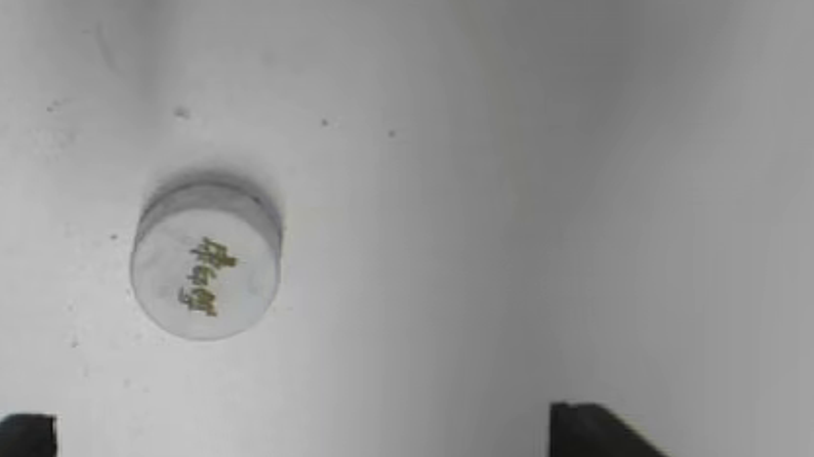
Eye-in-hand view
To grasp the white cap, the gripper must open about 28mm.
The depth of the white cap is 181mm.
